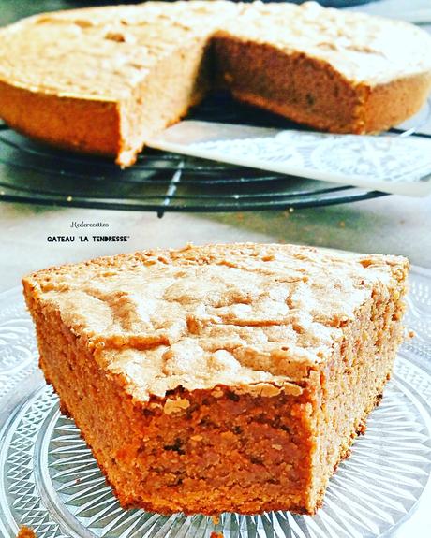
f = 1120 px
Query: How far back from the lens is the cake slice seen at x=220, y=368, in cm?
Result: ~24.6 cm
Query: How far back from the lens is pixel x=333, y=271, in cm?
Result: ~28.1 cm
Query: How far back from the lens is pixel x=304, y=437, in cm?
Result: ~24.8 cm
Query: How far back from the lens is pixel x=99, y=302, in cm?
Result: ~27.3 cm
